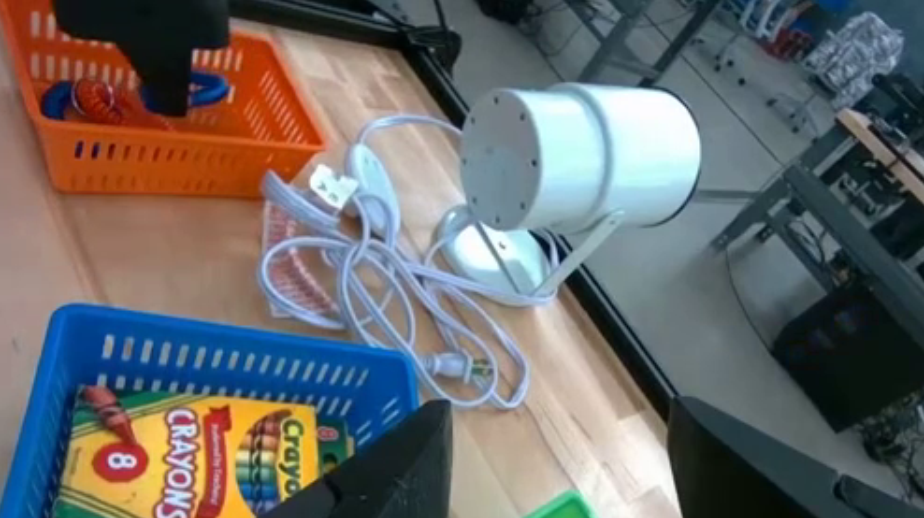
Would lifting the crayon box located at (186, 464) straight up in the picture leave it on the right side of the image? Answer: no
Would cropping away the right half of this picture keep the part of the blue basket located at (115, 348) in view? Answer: yes
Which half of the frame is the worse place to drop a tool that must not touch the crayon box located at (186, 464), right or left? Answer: left
